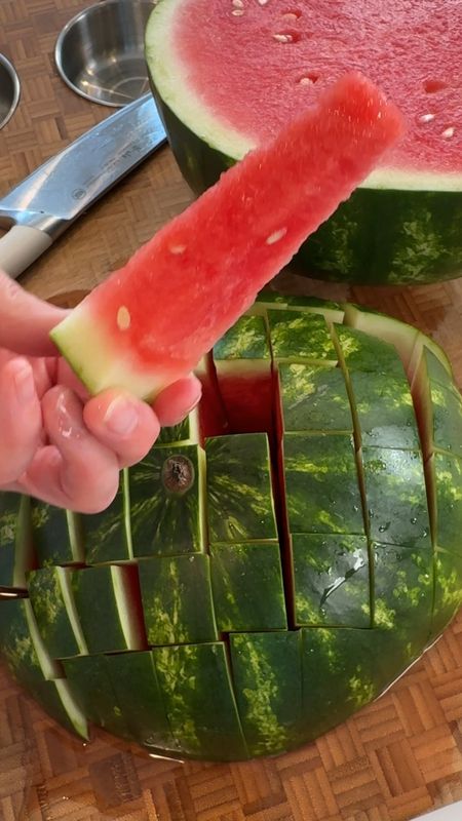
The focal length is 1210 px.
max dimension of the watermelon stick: 12.5 centimetres
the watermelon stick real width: 3.2 centimetres
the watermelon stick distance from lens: 36.0 centimetres
